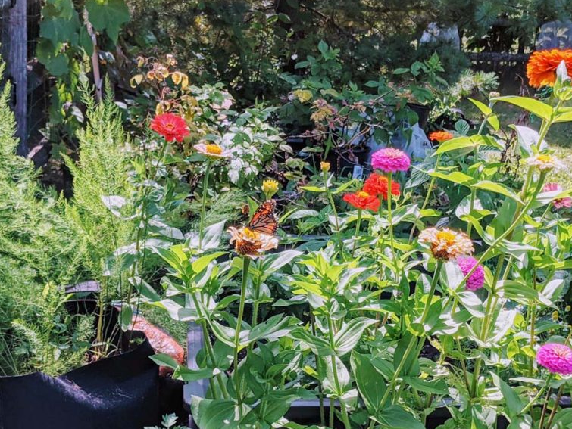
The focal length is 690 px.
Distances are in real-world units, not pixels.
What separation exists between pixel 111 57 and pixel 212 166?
3.83 ft

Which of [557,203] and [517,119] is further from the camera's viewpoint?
[517,119]

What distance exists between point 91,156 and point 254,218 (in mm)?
755

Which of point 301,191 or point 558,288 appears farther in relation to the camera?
point 301,191

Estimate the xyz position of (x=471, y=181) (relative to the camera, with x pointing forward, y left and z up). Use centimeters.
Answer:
(114, -31, 6)

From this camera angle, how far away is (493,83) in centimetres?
316

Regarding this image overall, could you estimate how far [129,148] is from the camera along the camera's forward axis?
6.83 ft

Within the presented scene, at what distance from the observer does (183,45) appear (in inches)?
134

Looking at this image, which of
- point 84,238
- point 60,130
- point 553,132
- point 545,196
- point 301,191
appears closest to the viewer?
point 545,196

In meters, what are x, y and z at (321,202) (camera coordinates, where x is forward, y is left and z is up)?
(2.36, -0.12, 0.04)

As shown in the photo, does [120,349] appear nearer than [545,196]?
No

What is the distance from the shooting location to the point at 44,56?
2.63m

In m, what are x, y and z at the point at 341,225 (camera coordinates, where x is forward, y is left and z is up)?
(1.49, -0.12, -0.02)

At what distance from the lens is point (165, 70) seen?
96.9 inches

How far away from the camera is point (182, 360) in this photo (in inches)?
65.0

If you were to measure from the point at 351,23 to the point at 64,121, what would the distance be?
1.55 meters

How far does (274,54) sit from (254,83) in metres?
0.20

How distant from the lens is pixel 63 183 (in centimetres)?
314

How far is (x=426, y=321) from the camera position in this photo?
3.40ft

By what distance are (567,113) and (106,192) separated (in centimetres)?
106

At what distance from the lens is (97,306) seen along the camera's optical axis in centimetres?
168

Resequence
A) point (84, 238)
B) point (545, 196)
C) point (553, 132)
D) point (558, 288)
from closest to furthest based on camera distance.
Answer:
point (545, 196), point (558, 288), point (84, 238), point (553, 132)

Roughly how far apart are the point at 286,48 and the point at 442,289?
256cm
